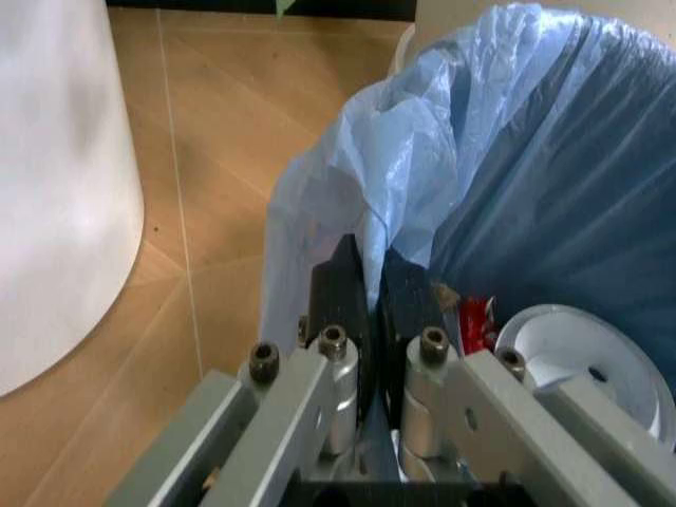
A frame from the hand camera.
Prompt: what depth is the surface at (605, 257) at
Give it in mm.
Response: It's about 207 mm away.

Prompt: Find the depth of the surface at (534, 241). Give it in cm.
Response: It's roughly 22.2 cm from the lens.

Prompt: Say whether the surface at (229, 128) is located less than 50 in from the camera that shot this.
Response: yes

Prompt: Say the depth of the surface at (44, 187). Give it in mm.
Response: Depth: 257 mm.

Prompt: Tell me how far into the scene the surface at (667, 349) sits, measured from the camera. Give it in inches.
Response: Approximately 8.0 in.

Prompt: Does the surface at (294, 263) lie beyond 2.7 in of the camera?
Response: yes

